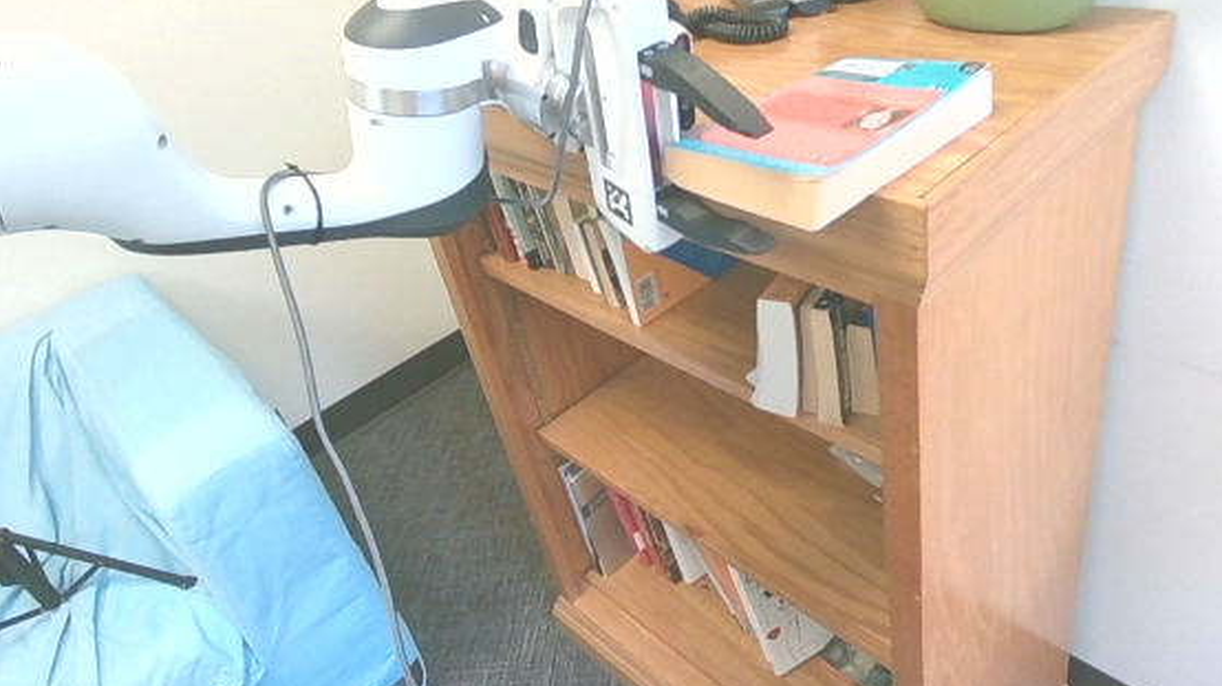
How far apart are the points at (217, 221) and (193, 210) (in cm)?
1.8
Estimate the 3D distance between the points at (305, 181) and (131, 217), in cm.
12.6
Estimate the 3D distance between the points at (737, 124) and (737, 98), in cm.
2.4
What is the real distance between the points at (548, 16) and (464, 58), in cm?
8.0
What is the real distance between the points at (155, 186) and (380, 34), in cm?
16.7
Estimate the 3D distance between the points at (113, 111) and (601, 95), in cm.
27.9
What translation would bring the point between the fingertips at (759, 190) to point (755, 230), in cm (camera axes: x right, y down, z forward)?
0.0, 2.2, 3.7
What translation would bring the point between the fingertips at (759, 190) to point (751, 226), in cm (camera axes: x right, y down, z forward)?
-0.3, 1.8, 4.0
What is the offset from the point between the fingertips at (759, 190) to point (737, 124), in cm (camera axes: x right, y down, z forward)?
-1.5, -3.4, -3.2
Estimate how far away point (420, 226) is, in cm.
64.5
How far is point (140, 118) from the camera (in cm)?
49.8
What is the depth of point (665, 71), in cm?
52.4
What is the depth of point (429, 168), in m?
0.624
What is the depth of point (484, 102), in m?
0.636
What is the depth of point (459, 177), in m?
0.642
